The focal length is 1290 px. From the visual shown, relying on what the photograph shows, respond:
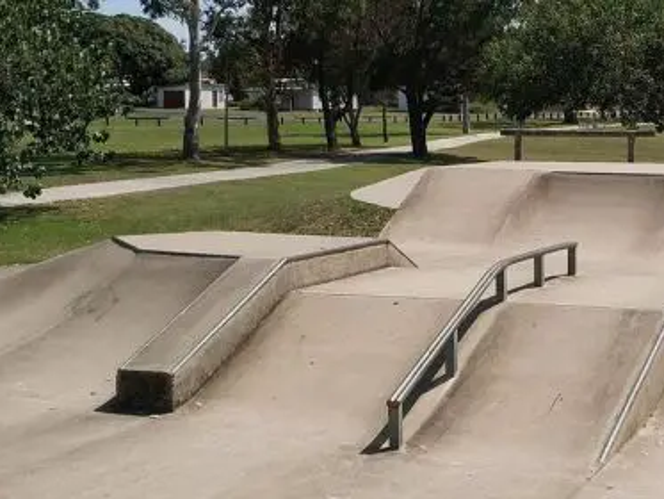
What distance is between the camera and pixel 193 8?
37.1 m

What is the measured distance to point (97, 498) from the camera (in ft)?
23.2

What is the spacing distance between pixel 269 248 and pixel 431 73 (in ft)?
108

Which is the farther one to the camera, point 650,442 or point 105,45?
point 105,45

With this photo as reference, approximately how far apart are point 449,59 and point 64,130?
77.9 feet

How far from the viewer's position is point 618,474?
7089 millimetres

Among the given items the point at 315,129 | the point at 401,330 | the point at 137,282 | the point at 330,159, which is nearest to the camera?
the point at 401,330

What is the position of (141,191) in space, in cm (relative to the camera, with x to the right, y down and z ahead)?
(-380, -117, 2685)

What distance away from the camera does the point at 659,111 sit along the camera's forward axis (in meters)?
29.1

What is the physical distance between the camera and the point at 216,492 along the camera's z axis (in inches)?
280

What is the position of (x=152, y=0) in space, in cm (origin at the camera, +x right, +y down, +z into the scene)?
(-511, -716, 3820)

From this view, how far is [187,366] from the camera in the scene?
29.4 feet

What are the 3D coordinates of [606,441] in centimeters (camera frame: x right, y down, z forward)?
(160, 113, 744)

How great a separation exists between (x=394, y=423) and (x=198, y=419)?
155cm

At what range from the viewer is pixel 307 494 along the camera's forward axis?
23.0 feet

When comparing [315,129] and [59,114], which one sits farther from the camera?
[315,129]

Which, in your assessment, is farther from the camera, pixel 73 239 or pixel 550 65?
pixel 550 65

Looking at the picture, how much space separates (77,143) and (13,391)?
477 inches

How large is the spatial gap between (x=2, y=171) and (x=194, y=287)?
33.6 ft

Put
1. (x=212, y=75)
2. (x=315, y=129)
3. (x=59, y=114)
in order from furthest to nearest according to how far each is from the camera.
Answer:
(x=315, y=129)
(x=212, y=75)
(x=59, y=114)

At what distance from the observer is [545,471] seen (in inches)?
285

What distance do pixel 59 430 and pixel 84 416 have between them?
36 cm

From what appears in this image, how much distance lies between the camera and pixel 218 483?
726 cm
